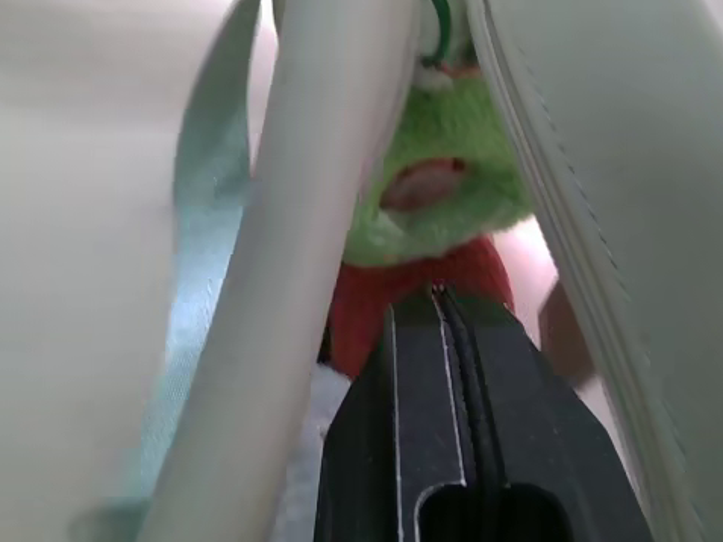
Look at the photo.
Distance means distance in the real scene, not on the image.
| d(the spot at x=591, y=132, the spot at x=647, y=259) | 2.1 centimetres. |
| lens-to-spot at x=647, y=259 distance | 8.0 centimetres. |
| 3D dist the spot at x=552, y=100 to the spot at x=549, y=21 | 1.4 centimetres. |
| depth of the spot at x=563, y=146 | 8.9 centimetres. |
| the spot at x=552, y=100 z distance from camera | 9.1 centimetres. |
